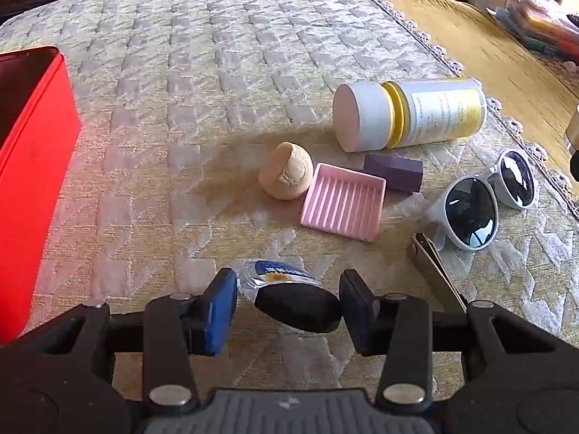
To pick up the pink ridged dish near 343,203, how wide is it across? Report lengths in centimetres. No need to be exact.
4 centimetres
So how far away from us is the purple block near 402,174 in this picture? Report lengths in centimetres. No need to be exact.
23 centimetres
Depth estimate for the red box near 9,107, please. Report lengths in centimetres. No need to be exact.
25 centimetres
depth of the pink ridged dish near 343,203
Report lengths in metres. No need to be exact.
0.23 metres
